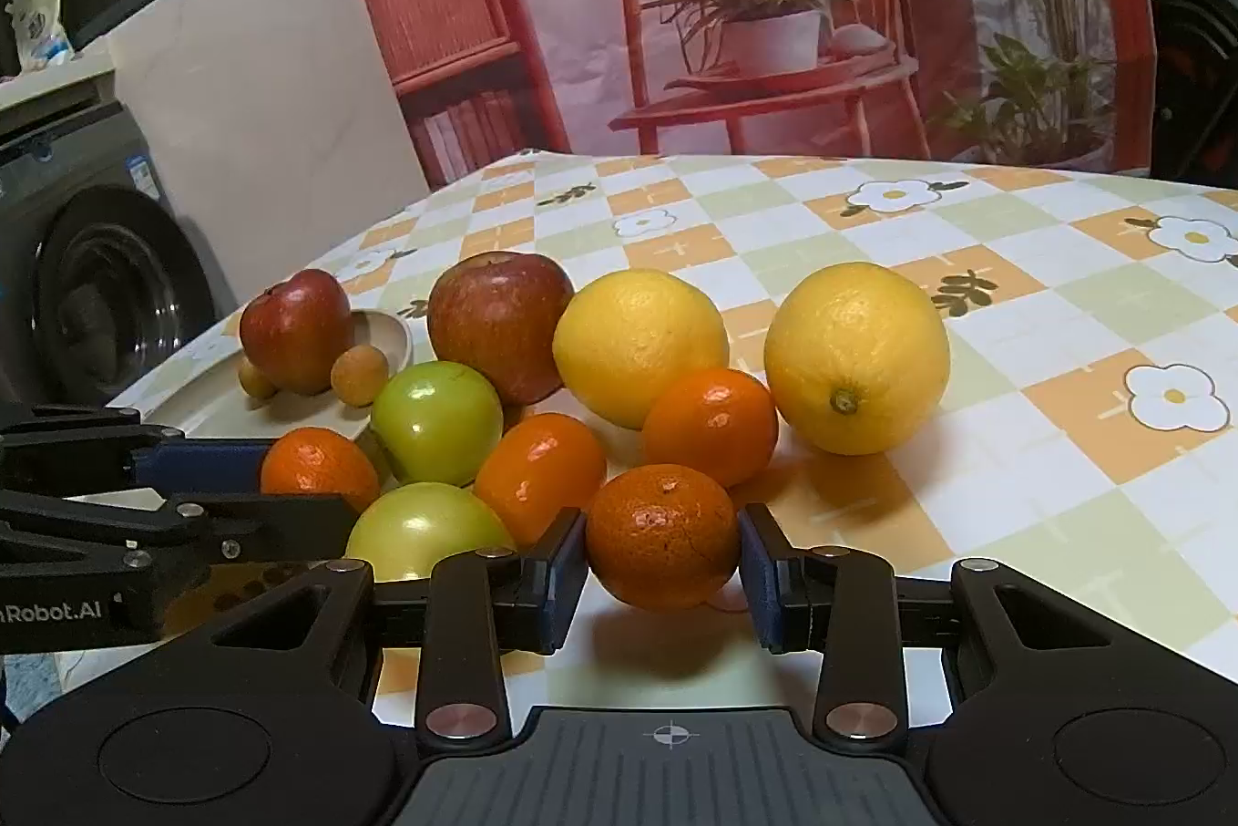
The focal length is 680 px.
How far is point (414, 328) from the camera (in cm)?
37.6
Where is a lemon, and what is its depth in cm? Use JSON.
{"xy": [858, 360], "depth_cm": 17.4}
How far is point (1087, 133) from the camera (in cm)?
96.9
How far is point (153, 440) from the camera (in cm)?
16.7
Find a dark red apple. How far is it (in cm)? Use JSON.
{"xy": [296, 327], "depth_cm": 29.3}
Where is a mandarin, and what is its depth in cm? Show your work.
Position in the image: (660, 524)
Edge pixels: (662, 464), (662, 609)
Span in the image = 609 - 464 = 145 px
Real span ≈ 3.1 cm
Distance = focal length * real span / span in the image = 680 * 3.1 / 145 = 14.5 cm
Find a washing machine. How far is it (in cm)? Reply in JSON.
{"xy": [84, 278], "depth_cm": 90.4}
